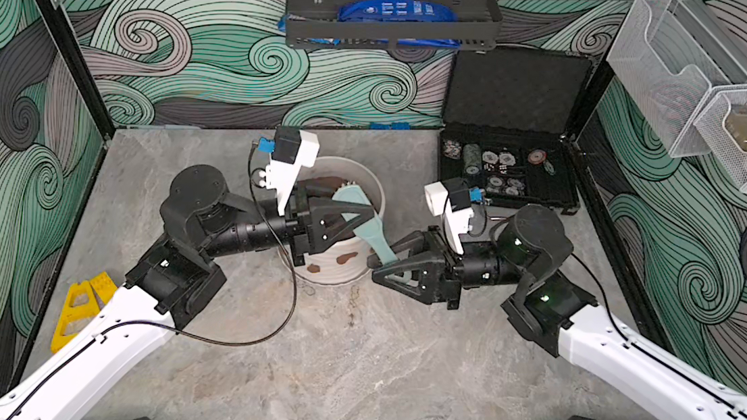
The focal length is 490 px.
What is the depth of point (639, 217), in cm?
103.4
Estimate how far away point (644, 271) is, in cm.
101.4
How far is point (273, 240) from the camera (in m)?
0.55
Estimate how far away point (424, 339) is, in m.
0.90
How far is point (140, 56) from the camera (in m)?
1.11
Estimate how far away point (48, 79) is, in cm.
102.2
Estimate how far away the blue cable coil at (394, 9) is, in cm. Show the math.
Edge pixels: (336, 9), (452, 9)
Actual size ~ 22.5 cm
Apparent size = 452 - 336 = 116 px
Distance from the camera = focal length * actual size / apparent size = 490 * 22.5 / 116 = 95.0 cm
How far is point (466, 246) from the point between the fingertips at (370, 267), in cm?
12.0
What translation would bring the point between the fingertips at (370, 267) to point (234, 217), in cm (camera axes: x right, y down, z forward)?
-15.6, -7.1, -8.3
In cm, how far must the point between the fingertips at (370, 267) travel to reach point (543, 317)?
20.5
